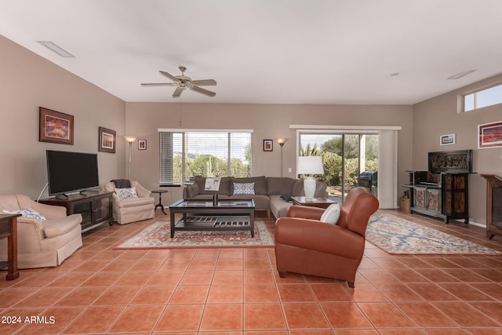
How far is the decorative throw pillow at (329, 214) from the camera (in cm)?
249.8
